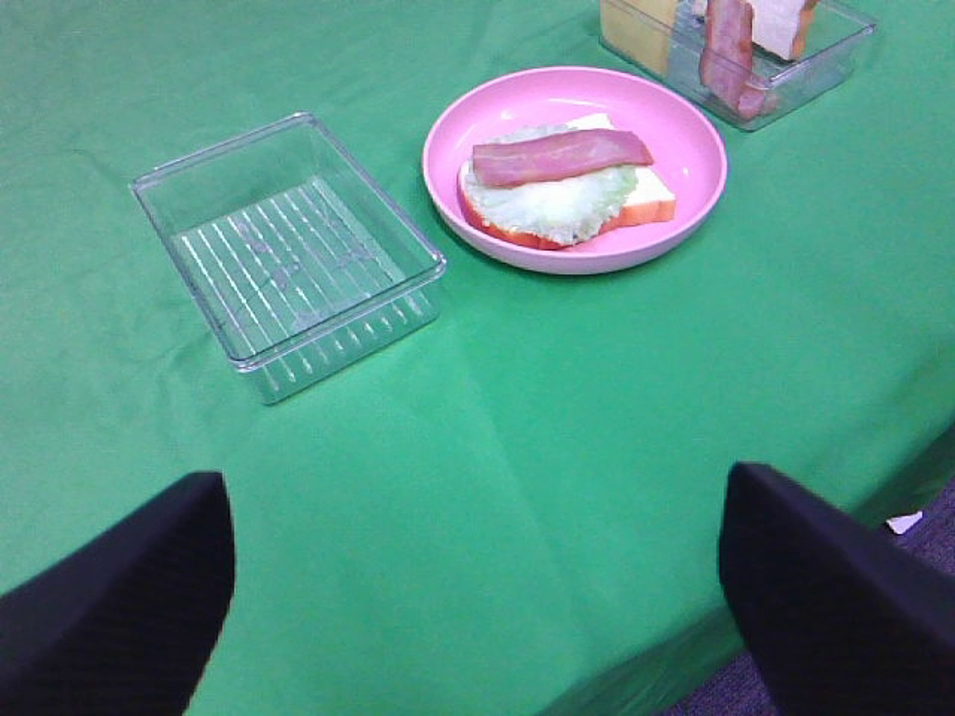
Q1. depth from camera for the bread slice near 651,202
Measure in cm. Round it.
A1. 50 cm.

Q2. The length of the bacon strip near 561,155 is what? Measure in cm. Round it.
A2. 12 cm.

